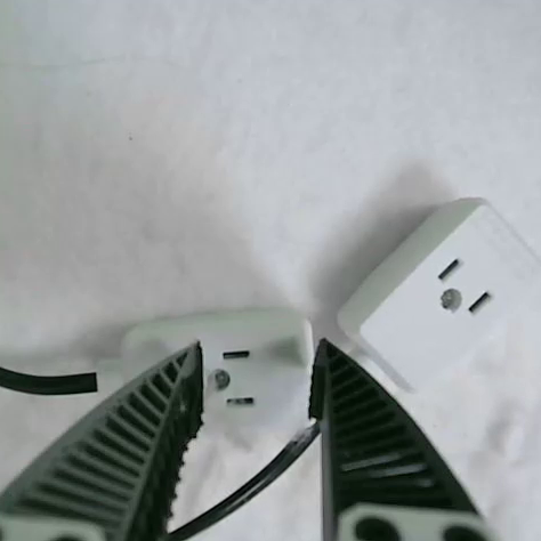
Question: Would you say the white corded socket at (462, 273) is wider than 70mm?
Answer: no

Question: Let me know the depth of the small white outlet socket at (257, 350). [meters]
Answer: around 0.126m

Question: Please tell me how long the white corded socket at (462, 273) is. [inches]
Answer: around 1.8in

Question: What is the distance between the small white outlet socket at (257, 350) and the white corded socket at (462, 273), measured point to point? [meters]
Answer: around 0.054m

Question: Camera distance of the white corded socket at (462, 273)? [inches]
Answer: around 5.0in

